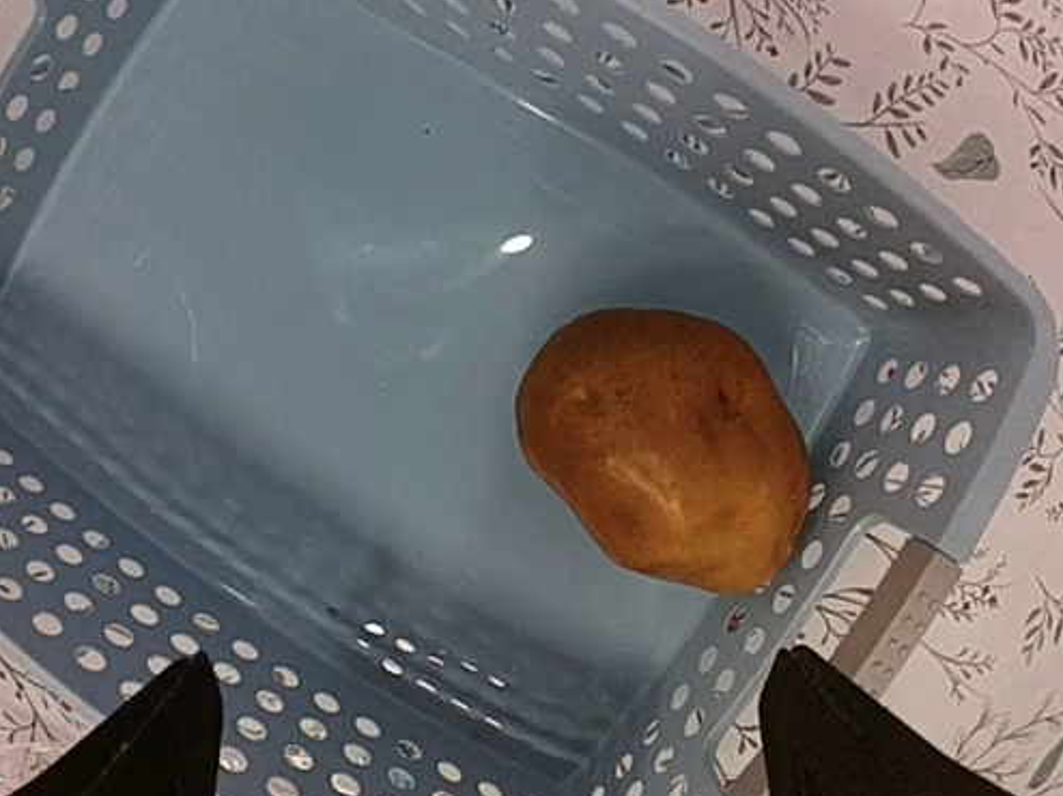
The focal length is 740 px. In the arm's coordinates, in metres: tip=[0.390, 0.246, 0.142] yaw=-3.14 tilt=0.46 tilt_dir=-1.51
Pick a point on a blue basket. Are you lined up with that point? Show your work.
Blue basket: pixel (321, 134)
Going straight down, the gripper lands at: (498, 501)
Error right in the picture ~ -0.053 m
Error up in the picture ~ 0.116 m
Picture right, in the arm's axes = (cos(yaw), sin(yaw)) = (cos(-3.14), sin(-3.14)) = (-1.000, -0.002)
Picture up, in the arm's axes = (-sin(yaw), cos(yaw)) = (0.002, -1.000)
Move = error right * picture right + error up * picture up = -0.053 * (-1.000, -0.002) + 0.116 * (0.002, -1.000) = (0.053, -0.116) m
Goal = tip + move = (0.390, 0.246) + (0.053, -0.116) = (0.443, 0.130) m
Length of the move = sqrt(0.053**2 + (-0.116)**2) = 0.128 m
Lined up (within 0.02 m)? 0.128 >= 0.02, so no
